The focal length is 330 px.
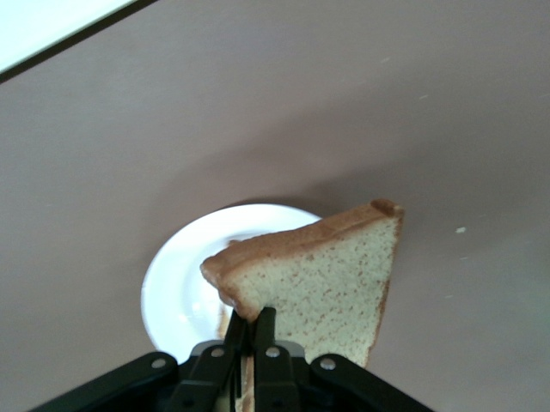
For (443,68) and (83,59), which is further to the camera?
(443,68)

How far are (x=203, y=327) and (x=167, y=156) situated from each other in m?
0.180

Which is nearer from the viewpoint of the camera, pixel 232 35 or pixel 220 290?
pixel 220 290

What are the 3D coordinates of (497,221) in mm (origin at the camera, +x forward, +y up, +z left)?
(356, -15, -238)

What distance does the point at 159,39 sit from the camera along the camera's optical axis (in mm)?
272

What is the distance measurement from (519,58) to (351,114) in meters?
0.160

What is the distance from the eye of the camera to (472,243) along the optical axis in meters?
0.364

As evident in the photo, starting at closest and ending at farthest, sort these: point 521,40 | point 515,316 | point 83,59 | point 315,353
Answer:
point 315,353 < point 83,59 < point 521,40 < point 515,316

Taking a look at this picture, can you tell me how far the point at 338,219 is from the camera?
0.606 ft

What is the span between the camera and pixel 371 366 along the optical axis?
413mm

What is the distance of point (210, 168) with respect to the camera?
0.313m

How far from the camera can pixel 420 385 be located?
1.416 feet

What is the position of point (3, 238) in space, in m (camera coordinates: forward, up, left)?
(0.319, -0.030, 0.265)

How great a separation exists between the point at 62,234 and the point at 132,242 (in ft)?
0.219

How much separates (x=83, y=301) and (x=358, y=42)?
373 millimetres

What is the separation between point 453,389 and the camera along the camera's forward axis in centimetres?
43.9

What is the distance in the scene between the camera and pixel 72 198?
0.311 m

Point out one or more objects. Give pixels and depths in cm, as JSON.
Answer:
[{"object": "white plate", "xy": [176, 293], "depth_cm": 32.7}]
